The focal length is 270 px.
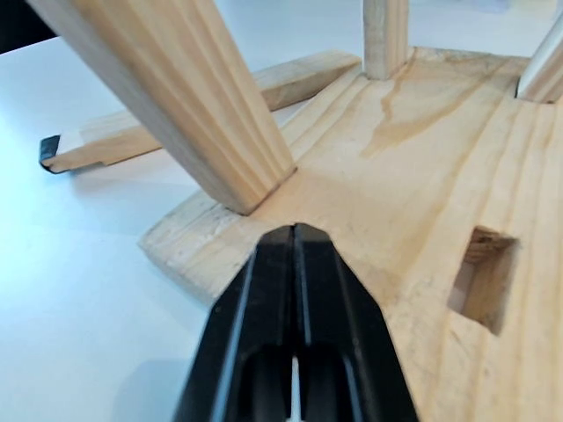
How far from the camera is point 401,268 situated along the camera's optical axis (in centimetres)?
9.4

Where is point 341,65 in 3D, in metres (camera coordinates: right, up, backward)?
(0.045, 0.126, -0.213)

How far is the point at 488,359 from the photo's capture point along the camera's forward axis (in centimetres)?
7.5

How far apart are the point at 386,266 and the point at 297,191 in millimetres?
53

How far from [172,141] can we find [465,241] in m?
0.114

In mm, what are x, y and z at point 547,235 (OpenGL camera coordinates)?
(97, -4, -97)

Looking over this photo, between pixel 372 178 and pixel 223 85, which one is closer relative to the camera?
pixel 223 85

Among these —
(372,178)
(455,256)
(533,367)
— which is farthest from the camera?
(372,178)

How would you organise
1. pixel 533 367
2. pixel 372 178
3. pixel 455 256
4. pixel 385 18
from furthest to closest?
1. pixel 385 18
2. pixel 372 178
3. pixel 455 256
4. pixel 533 367

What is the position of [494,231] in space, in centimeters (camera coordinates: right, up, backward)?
(8.0, -0.3, -10.1)

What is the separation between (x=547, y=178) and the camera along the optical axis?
0.375ft

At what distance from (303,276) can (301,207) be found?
0.057 meters

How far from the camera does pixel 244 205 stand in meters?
0.117

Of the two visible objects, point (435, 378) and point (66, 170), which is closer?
point (435, 378)

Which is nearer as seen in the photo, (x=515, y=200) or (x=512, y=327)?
(x=512, y=327)

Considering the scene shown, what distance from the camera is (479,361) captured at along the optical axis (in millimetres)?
75

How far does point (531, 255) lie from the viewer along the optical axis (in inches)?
3.67

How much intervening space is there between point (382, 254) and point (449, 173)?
5.7cm

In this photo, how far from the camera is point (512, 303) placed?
0.084 meters

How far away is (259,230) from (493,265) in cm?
9.2

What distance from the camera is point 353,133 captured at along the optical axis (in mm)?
153

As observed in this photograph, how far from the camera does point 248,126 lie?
0.352 ft

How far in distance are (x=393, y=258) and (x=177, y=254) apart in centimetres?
8.6
